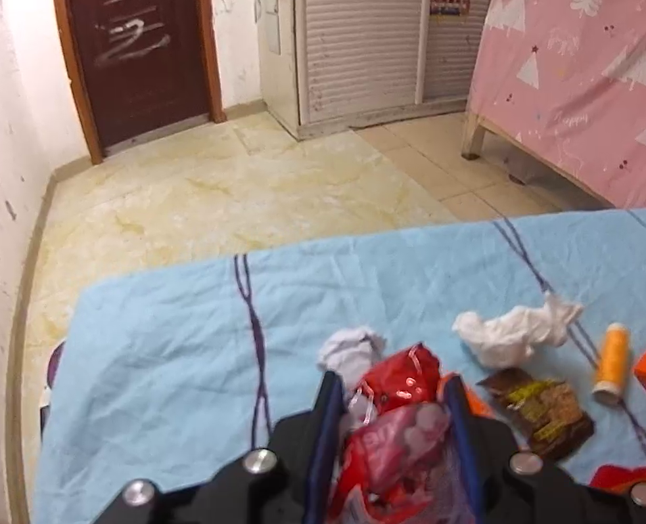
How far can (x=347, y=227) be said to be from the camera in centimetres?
155.6

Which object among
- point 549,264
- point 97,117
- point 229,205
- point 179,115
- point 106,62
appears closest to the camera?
point 549,264

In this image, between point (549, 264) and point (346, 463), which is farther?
point (549, 264)

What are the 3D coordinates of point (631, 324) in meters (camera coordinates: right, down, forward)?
(0.216, 0.042, 0.224)

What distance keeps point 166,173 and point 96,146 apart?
0.663 metres

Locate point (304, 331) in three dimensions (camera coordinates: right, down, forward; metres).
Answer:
(-0.011, 0.042, 0.242)

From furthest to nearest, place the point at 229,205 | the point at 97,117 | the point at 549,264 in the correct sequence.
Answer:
the point at 97,117 > the point at 229,205 > the point at 549,264

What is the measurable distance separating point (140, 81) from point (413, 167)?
5.561 feet

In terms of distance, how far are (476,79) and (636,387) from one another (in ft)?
5.963

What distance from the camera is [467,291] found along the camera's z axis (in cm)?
25.8

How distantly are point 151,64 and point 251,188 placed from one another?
3.785 feet

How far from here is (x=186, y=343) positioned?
0.239 meters

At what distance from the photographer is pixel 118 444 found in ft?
0.619

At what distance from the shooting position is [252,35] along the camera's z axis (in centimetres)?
220.0

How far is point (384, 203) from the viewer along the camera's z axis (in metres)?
1.661

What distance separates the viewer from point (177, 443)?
19.0cm

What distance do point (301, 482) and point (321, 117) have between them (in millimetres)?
2213

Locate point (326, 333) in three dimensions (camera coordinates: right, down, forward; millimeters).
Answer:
(2, 43, 240)

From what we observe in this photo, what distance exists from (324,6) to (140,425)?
6.600 feet

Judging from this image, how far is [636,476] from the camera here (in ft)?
0.438

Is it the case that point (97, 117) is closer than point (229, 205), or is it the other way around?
point (229, 205)

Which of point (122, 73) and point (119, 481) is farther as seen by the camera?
point (122, 73)

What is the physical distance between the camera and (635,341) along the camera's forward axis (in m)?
0.213
